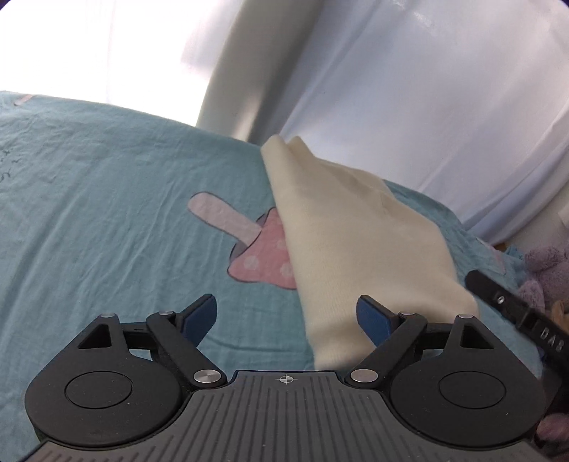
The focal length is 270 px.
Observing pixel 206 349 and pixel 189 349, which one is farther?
pixel 206 349

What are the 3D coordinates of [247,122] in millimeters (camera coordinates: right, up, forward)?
(-59, 181, 397)

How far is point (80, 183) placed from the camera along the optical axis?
8.28 inches

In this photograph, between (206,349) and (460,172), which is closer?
(206,349)

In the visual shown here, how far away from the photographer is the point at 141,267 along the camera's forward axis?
0.638 feet

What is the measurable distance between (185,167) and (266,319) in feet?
0.620

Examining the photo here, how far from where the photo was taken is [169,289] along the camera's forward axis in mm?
193

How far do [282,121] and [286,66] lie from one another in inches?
3.86

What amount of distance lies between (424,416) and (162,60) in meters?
0.443

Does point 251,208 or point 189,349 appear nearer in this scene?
point 189,349

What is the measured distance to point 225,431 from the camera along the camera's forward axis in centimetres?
4.2

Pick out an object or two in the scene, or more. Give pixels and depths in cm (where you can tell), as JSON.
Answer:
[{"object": "teal bed sheet", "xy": [106, 195], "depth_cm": 21.8}, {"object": "purple plush toy", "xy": [547, 270]}, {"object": "cream knit garment", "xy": [355, 248]}]

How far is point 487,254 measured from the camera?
418 mm

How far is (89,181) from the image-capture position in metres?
0.217

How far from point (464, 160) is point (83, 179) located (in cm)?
66.4

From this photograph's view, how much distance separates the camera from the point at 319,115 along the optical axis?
40.8 centimetres

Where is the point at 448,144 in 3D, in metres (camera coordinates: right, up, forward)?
(0.334, 0.183, 0.441)

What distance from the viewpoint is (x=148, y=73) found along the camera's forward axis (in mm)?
308
